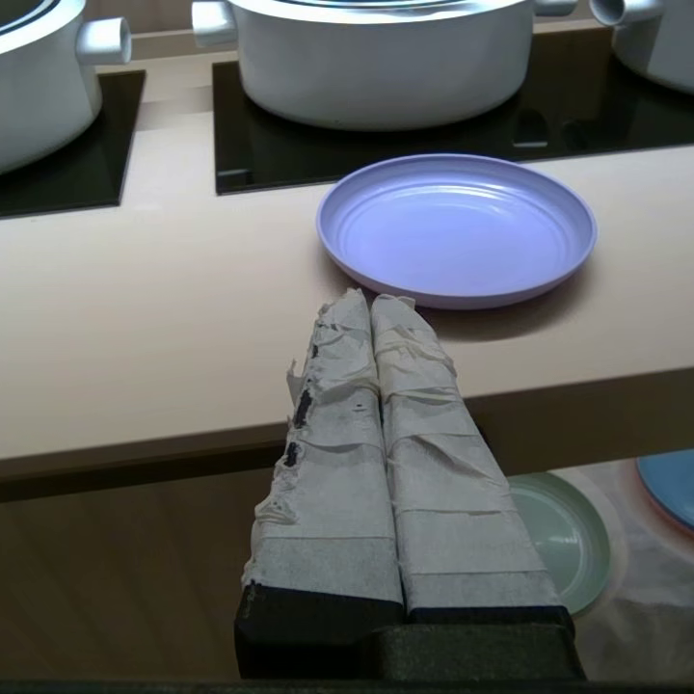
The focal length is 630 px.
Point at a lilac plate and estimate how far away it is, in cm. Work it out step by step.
Location: (455, 229)
Edge pixels: (319, 231), (596, 231)
Size in the image = 596 - 319 = 277 px
Real size ≈ 19.4 cm
Depth = focal length * real size / size in the image = 630 * 19.4 / 277 = 44.1 cm
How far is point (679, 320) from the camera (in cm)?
39.7
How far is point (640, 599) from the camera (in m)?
0.679
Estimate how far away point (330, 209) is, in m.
0.478
